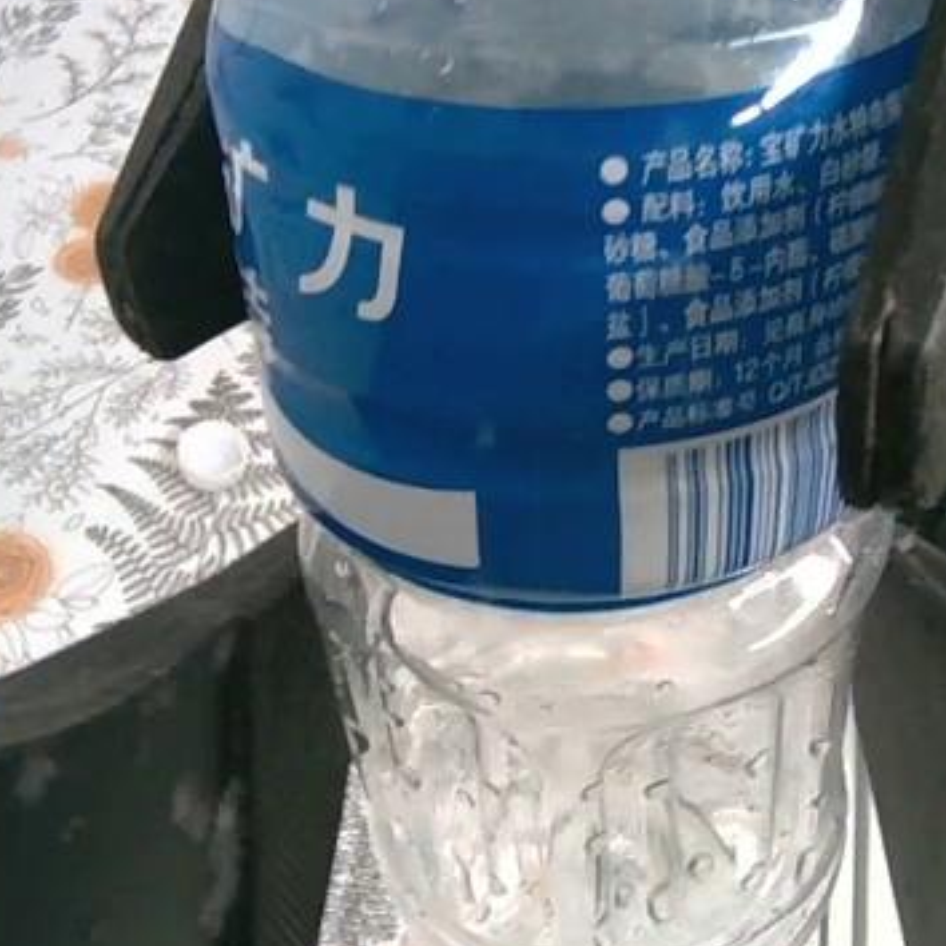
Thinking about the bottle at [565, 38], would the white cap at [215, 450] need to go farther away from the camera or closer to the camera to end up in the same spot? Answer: Closer
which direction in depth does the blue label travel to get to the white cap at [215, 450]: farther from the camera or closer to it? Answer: Farther
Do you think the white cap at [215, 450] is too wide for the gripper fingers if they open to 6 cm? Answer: No
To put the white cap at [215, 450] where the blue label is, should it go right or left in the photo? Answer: Right
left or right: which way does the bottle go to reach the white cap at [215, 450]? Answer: Left
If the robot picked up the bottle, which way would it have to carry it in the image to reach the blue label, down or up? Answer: Down
